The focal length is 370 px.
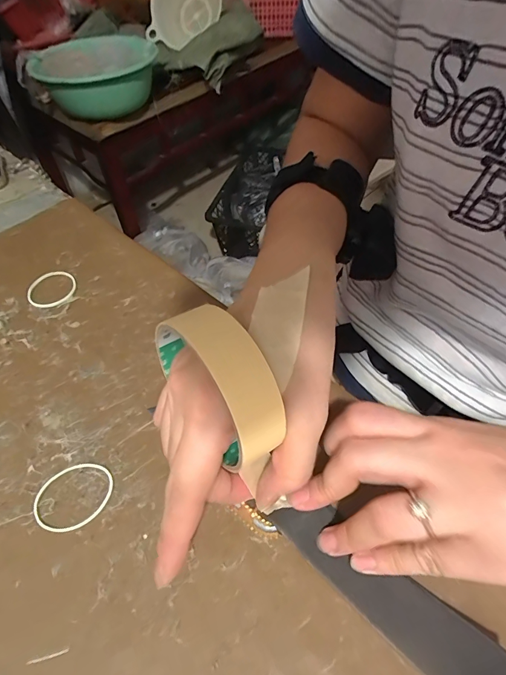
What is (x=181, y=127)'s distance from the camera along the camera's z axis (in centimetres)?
116.7

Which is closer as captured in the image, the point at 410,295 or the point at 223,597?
the point at 223,597

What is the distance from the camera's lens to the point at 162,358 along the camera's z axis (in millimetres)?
214

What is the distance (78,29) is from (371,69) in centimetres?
122.4

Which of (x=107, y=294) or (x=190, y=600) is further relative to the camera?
(x=107, y=294)

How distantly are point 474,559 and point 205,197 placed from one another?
5.425 ft

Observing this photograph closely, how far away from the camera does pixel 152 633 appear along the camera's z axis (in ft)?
0.563

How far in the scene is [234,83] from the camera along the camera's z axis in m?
1.232

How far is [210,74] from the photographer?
1072mm

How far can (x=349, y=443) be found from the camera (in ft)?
0.600

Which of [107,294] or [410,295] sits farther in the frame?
[107,294]

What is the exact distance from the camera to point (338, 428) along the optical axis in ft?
0.620

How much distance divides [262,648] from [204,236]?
143.7cm

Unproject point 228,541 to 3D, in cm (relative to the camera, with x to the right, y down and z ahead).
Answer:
(-1.3, 11.1, 19.8)

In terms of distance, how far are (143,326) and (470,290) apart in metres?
0.231

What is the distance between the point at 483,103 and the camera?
0.190m

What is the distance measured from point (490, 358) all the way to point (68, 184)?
5.522 feet

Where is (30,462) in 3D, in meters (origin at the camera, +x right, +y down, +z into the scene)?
(-0.139, 0.078, 0.223)

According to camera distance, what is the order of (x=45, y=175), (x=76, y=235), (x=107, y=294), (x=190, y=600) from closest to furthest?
(x=190, y=600), (x=107, y=294), (x=76, y=235), (x=45, y=175)

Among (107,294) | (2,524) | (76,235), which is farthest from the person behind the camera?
(76,235)

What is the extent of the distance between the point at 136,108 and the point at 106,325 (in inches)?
38.22

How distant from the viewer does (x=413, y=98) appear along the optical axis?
0.727 feet

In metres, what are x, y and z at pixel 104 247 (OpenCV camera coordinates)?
(-0.139, -0.084, 0.345)
